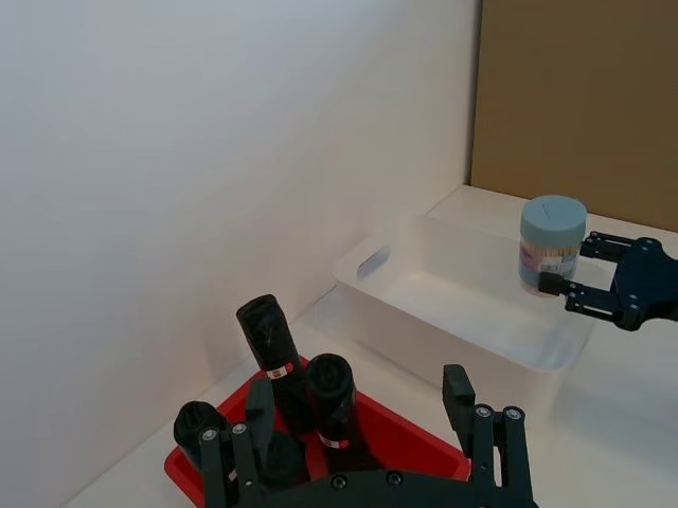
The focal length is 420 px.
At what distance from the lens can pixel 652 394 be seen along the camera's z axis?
475 millimetres

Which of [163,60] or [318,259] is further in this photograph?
[318,259]

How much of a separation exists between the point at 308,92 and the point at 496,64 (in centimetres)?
43.6

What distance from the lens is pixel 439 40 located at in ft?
2.286

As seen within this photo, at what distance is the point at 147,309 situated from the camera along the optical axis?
44.2 centimetres

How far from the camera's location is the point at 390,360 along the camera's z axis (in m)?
0.550

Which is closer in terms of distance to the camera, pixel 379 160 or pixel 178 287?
pixel 178 287

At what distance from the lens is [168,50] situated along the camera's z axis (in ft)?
1.245

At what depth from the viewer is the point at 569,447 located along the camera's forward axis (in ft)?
1.427

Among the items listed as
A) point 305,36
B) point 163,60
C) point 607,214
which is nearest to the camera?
point 163,60

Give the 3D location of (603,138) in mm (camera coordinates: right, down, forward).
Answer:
(449, -188, 709)

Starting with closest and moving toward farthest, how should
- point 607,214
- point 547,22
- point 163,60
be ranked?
point 163,60
point 547,22
point 607,214

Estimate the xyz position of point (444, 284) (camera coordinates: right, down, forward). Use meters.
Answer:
(0.163, 0.058, 0.659)

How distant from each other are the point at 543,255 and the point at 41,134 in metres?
0.418

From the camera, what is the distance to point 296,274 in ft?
1.997

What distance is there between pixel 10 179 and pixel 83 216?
0.198 ft

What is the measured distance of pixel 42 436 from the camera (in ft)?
1.301

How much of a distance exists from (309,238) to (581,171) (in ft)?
1.712

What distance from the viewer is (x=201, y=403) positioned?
338 millimetres

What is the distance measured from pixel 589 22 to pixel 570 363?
1.834 feet

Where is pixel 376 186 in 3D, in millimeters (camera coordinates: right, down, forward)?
(58, -101, 691)

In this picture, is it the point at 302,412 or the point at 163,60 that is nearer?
the point at 163,60

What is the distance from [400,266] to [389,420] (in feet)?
0.970
